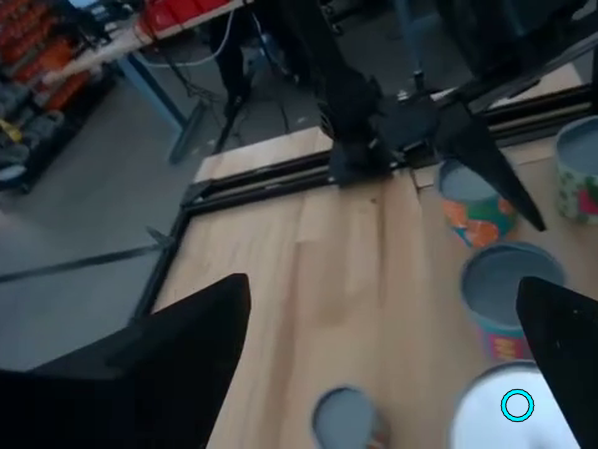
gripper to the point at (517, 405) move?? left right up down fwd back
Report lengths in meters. 0.059 meters right, 0.075 meters down and 0.039 meters forward.
